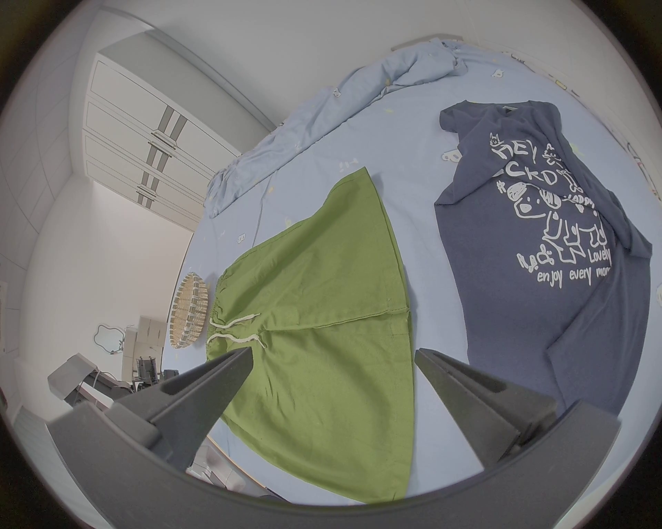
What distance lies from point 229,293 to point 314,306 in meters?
0.246

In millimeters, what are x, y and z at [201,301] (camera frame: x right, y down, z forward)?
(-401, 116, 475)

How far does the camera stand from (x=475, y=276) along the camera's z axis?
170mm

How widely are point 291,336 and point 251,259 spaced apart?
259 mm

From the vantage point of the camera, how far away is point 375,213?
28.0 cm

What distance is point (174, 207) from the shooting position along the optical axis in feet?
5.008

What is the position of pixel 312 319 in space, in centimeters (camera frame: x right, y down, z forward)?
(-2.5, 7.5, 24.1)

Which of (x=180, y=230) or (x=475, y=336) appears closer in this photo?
(x=475, y=336)

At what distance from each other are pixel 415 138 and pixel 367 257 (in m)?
0.272

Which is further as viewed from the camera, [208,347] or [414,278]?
[208,347]

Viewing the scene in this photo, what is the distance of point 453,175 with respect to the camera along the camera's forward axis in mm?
227

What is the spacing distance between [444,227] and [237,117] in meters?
1.639

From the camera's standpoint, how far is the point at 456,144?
239 millimetres

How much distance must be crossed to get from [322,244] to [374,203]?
11.5 cm

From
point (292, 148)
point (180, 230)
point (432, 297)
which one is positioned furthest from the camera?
point (180, 230)

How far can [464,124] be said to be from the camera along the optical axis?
8.51 inches

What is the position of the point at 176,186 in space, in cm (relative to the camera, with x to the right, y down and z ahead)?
(-145.2, -73.3, 126.4)

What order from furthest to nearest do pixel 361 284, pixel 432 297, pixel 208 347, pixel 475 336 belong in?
pixel 208 347 > pixel 361 284 > pixel 432 297 > pixel 475 336

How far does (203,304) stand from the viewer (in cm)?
48.1

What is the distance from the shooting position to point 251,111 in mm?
1161

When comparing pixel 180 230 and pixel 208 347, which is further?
pixel 180 230

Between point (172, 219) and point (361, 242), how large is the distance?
2515mm

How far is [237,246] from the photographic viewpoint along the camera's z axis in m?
0.539
